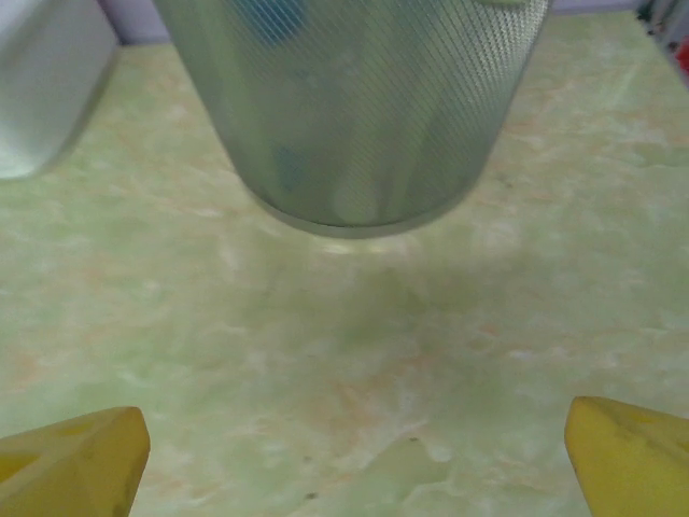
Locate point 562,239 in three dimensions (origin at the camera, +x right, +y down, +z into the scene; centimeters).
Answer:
(15.2, -1.4, 29.5)

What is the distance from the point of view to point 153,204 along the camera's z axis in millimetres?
330

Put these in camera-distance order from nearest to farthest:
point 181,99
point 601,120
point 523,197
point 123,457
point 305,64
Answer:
1. point 123,457
2. point 305,64
3. point 523,197
4. point 601,120
5. point 181,99

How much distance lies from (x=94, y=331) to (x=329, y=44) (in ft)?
0.779

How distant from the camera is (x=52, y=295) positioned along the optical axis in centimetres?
29.0

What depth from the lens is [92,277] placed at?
0.974ft

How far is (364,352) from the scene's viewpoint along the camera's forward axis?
0.848 ft

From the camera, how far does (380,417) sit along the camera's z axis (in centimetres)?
23.8

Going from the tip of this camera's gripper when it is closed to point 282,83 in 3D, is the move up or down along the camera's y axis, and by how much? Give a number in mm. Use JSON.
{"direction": "up", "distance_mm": 109}

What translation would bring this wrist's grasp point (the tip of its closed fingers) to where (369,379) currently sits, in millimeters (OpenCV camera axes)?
(11, 35, 157)

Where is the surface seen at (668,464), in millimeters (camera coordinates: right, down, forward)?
(49, 31, 63)

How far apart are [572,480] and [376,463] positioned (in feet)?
0.336

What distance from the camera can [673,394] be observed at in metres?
0.237

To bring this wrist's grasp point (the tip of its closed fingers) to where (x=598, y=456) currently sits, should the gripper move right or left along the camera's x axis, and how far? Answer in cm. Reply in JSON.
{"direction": "right", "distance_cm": 4.7}

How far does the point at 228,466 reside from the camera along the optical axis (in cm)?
22.8

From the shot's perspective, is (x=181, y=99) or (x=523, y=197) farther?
(x=181, y=99)

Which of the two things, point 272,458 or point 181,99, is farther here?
point 181,99

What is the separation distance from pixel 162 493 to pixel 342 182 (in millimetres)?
196

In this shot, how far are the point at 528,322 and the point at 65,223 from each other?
346 millimetres

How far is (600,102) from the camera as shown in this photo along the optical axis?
367 mm

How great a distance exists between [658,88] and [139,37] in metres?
0.530

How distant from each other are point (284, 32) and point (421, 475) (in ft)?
0.717

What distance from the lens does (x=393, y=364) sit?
0.254 metres

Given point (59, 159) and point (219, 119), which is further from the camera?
point (59, 159)

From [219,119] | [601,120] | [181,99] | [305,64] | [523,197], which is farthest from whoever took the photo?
[181,99]

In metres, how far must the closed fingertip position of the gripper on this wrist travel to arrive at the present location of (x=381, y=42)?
0.136

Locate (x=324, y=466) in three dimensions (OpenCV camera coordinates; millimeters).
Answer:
(-12, 113, 226)
